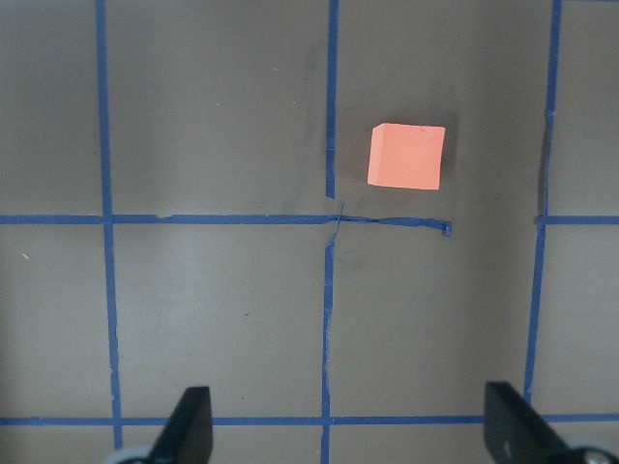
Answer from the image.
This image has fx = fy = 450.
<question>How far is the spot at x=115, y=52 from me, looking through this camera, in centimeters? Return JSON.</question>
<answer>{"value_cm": 46.3}</answer>
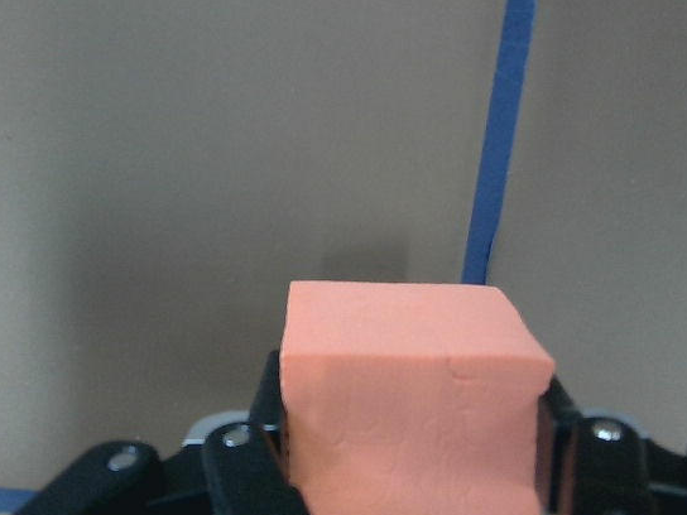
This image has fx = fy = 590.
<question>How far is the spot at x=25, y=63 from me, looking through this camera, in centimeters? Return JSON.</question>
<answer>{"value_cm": 17.9}</answer>
